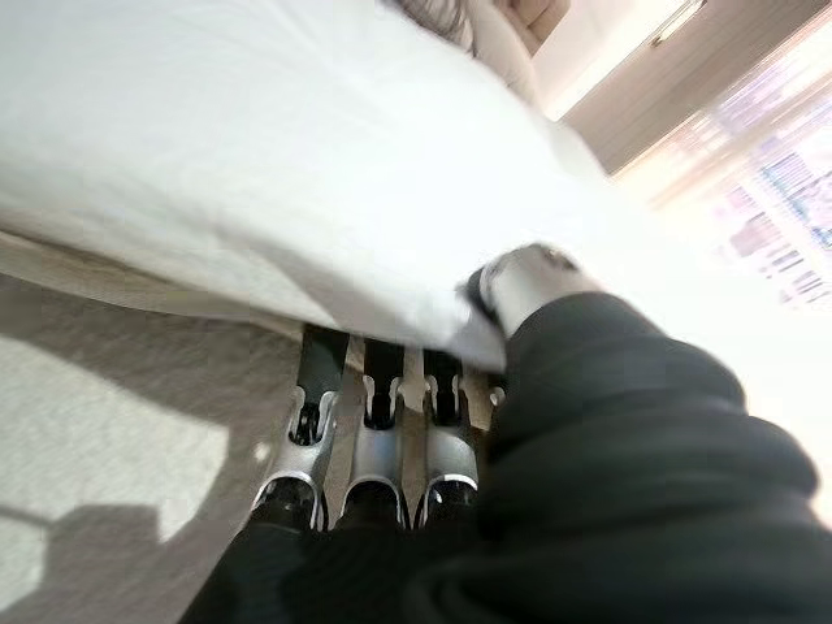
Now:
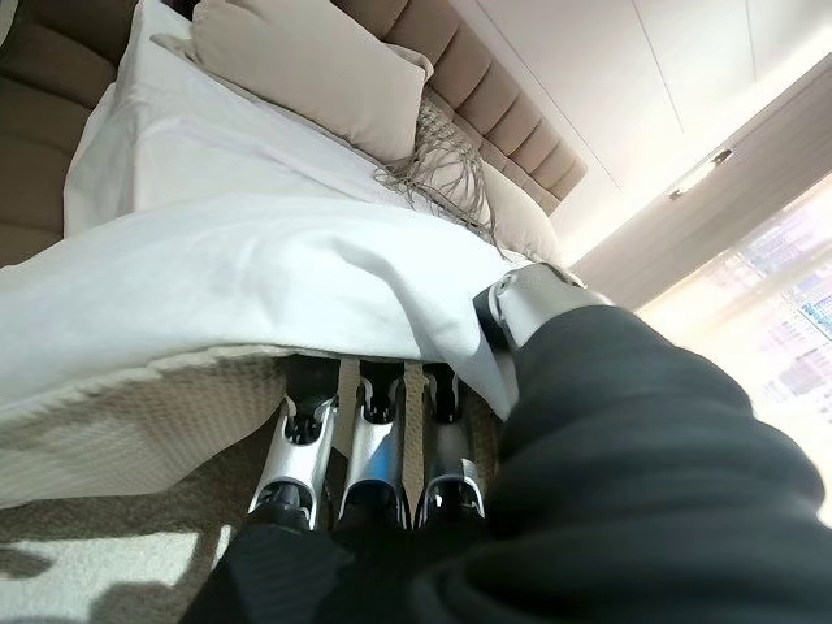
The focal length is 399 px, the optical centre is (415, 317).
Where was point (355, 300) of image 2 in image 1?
out of view
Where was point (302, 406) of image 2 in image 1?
on the gripper
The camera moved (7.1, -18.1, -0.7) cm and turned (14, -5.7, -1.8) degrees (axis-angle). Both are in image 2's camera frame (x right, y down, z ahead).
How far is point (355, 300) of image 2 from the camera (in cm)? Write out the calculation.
In image 1: out of view, so can't triangulate
Estimated depth ≈ 10.5 cm
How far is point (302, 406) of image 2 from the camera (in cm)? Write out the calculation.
In image 1: it moves with the camera, so can't triangulate
Estimated depth ≈ 10.8 cm
